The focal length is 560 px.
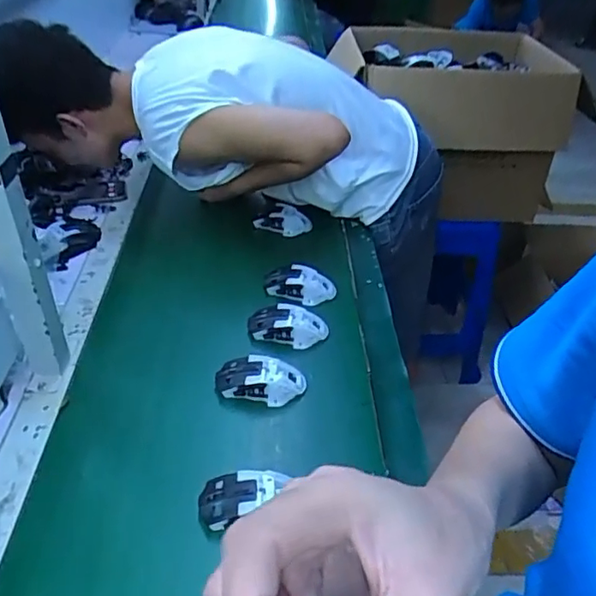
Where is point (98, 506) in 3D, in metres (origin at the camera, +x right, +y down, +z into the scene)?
(-0.239, 0.249, 0.682)

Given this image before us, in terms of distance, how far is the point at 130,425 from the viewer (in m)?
0.73

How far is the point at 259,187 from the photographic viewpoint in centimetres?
102.0

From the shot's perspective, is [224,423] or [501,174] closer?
[224,423]

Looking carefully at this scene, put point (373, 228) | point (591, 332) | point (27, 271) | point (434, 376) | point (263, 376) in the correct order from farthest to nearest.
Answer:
point (434, 376), point (373, 228), point (263, 376), point (27, 271), point (591, 332)

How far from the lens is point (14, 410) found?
717mm

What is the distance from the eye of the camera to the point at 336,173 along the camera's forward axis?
3.178ft

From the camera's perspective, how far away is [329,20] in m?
2.28

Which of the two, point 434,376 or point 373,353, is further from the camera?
point 434,376

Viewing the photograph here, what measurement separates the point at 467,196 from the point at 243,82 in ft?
2.10

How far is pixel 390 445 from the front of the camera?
68.6 cm

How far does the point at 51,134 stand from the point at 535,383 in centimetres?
97.1

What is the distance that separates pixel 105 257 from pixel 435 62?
869mm

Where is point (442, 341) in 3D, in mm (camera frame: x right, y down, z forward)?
(420, 125, 1640)

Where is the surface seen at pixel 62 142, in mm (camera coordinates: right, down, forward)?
(-440, -291, 1053)

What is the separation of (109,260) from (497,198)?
2.892 ft

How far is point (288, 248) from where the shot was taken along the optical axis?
1.04 m

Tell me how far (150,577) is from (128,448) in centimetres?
15.0

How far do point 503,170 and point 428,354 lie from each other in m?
0.57

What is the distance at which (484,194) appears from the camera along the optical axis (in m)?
1.31

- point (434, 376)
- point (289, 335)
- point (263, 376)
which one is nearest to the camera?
point (263, 376)

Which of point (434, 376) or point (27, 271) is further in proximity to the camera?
point (434, 376)

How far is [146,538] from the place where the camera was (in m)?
0.68
